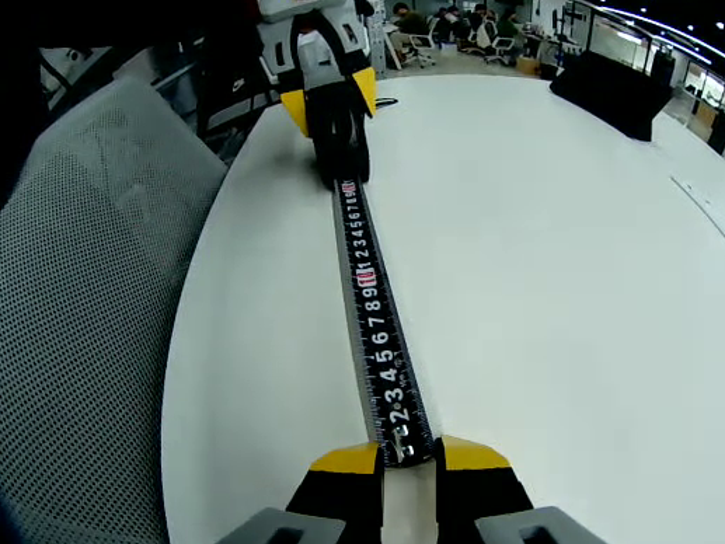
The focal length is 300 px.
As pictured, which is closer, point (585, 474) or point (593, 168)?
point (585, 474)

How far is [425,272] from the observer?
0.181 metres

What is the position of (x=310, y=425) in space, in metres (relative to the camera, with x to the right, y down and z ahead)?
(-0.028, 0.075, 0.132)

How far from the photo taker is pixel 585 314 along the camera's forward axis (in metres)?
0.140

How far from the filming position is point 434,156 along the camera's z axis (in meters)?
0.276

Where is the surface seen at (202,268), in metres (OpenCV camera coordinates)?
(-0.136, -0.006, 0.227)

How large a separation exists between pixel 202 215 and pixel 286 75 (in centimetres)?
17.1

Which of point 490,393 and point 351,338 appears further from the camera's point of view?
point 351,338

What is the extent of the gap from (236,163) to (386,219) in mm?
260

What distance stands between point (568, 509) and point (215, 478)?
18.0cm

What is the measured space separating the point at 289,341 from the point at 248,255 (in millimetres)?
91

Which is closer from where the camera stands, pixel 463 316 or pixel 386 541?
pixel 386 541

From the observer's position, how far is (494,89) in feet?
1.452

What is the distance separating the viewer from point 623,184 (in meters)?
0.220

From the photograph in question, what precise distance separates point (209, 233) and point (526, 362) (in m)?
0.277

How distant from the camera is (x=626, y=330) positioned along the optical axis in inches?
4.98

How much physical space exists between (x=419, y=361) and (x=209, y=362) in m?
0.130

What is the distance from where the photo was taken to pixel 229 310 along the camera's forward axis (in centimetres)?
19.0

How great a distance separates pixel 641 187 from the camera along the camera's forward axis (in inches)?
8.51

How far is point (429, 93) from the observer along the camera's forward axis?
432 mm

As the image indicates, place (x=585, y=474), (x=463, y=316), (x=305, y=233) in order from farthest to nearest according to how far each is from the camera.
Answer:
(x=305, y=233)
(x=463, y=316)
(x=585, y=474)

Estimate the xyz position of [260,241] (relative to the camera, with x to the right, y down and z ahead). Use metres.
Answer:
(-0.083, -0.025, 0.232)

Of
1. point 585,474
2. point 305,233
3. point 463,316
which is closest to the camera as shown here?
point 585,474
